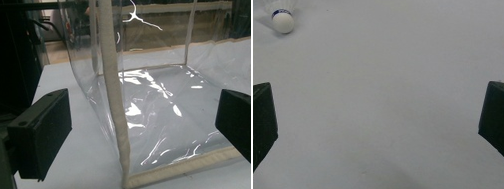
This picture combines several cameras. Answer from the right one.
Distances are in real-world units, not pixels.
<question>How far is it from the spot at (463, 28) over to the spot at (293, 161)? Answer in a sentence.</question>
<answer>The spot at (293, 161) lies at a distance from the spot at (463, 28) of about 24 cm.</answer>
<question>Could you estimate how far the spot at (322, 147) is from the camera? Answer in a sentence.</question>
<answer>The spot at (322, 147) sits 16 cm from the camera.</answer>
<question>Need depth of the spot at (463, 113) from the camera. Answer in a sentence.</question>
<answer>From the viewpoint of this photo, the spot at (463, 113) is 18 cm away.</answer>
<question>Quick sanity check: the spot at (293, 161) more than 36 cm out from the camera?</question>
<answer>No</answer>
